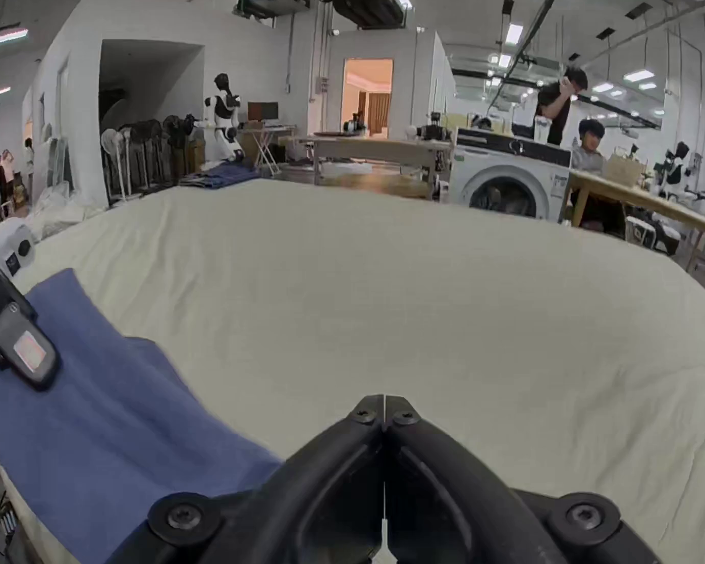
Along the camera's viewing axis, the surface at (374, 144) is 140.8 cm out.
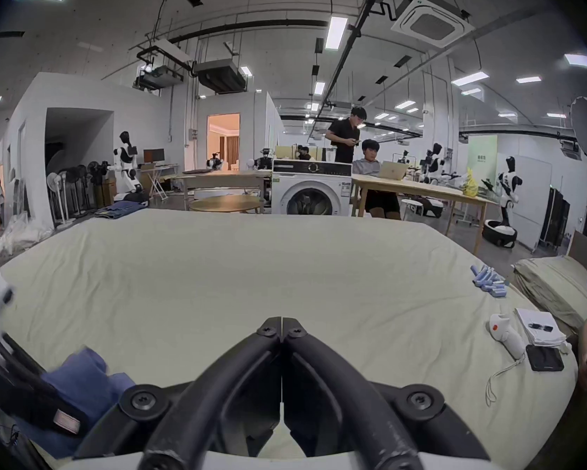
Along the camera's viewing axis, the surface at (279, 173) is 138.1 cm out.
